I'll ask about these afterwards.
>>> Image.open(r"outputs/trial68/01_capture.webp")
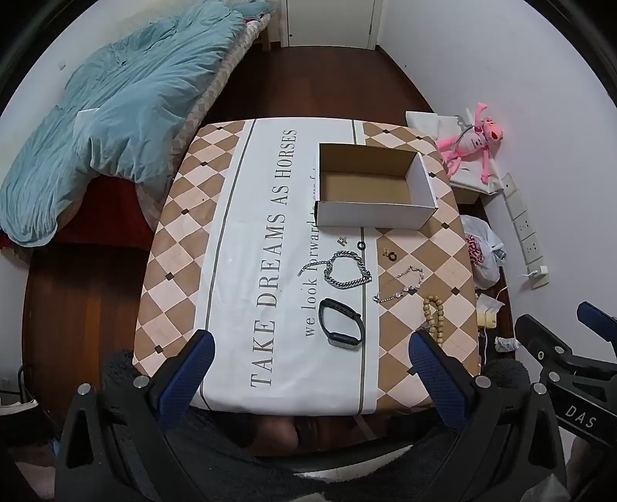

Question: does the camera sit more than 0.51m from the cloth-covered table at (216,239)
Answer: no

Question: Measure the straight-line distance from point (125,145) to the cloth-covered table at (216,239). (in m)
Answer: 0.297m

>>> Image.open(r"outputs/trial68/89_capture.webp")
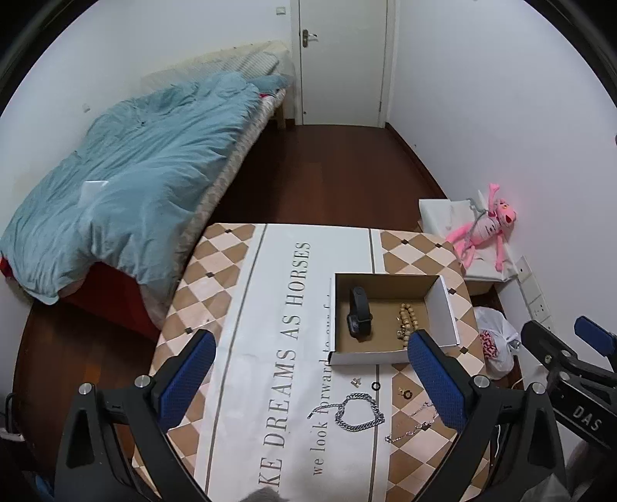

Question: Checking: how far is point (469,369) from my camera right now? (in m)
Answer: 0.297m

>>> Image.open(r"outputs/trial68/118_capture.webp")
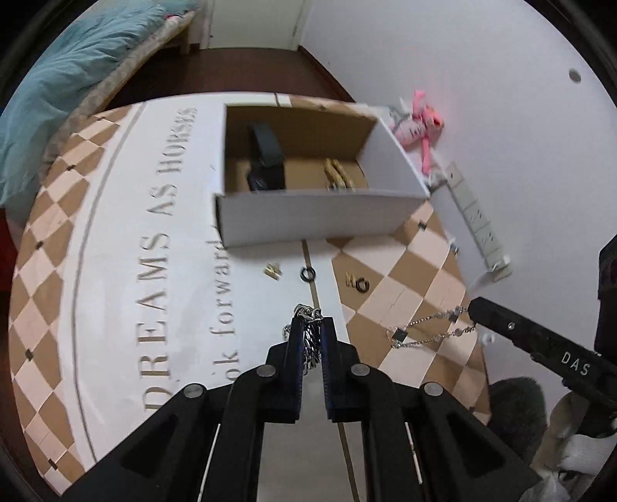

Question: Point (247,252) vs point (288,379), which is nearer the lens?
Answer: point (288,379)

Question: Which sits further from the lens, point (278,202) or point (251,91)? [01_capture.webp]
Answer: point (251,91)

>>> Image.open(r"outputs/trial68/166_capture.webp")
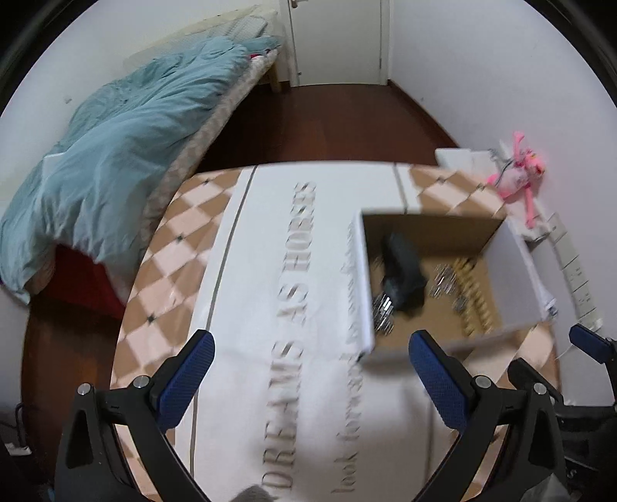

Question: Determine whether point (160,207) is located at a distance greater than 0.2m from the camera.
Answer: yes

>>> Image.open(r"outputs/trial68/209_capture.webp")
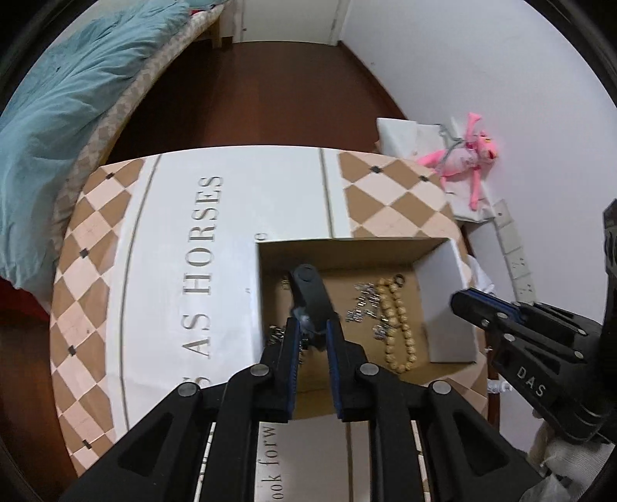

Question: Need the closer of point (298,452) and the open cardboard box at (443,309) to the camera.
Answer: point (298,452)

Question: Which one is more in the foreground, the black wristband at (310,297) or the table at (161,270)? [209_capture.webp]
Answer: the black wristband

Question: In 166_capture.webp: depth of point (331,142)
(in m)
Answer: 1.159m

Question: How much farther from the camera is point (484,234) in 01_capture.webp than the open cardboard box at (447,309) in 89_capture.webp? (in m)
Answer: 0.389m

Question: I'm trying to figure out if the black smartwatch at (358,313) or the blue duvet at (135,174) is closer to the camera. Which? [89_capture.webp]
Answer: the black smartwatch

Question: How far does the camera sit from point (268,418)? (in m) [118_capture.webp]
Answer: 0.066m

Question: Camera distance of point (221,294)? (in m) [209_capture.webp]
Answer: 0.211m

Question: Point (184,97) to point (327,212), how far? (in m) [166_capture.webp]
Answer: 0.488m

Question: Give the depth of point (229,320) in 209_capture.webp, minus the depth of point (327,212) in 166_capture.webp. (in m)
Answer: -0.092m

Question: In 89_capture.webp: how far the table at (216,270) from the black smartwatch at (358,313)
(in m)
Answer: 0.279m

